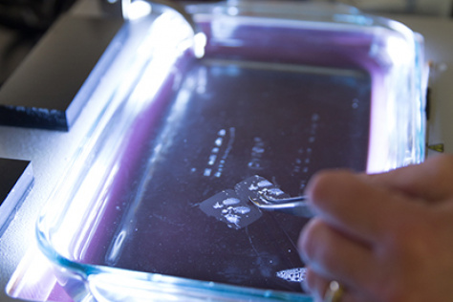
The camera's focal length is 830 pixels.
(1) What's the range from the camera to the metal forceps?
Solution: 411 millimetres
